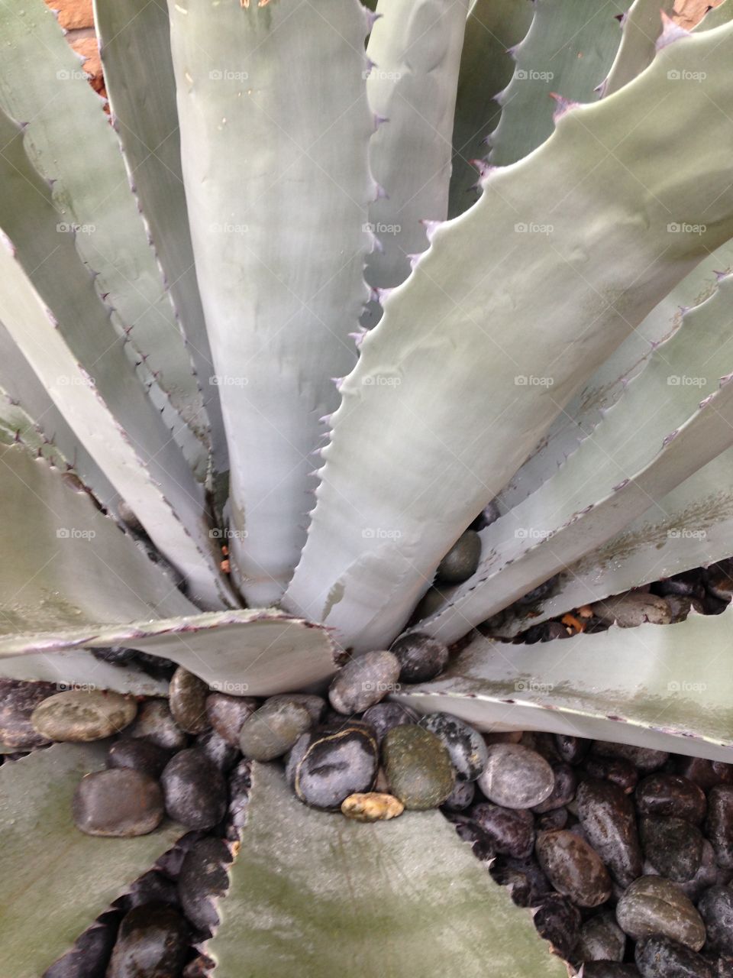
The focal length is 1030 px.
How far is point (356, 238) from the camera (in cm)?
42.7
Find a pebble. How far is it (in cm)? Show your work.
Location: (611, 827)
Opposite edges: (592, 781), (631, 881)
Size in the image = √((631 − 592)² + (881 − 781)²) = 107 px
Actual size ≈ 5.2 cm
Distance = focal length × actual size ÷ size in the image = 1030 × 5.2 ÷ 107 = 50.1 cm
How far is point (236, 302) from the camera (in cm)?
43.7
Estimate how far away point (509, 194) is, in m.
0.359
